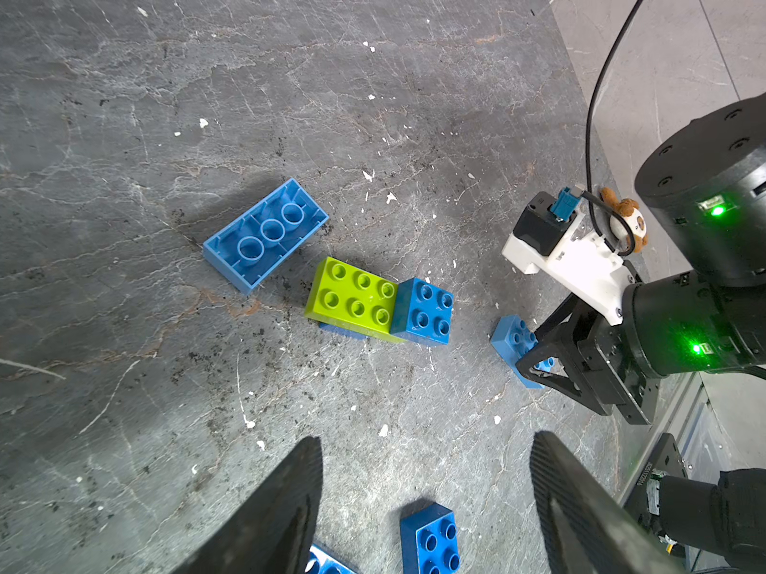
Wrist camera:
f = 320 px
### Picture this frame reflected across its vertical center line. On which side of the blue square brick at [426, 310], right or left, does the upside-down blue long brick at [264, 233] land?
Right.

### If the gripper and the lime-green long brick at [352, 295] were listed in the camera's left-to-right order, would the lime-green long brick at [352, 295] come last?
No.

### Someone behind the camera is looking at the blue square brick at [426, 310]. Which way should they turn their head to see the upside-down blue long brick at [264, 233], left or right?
Left.

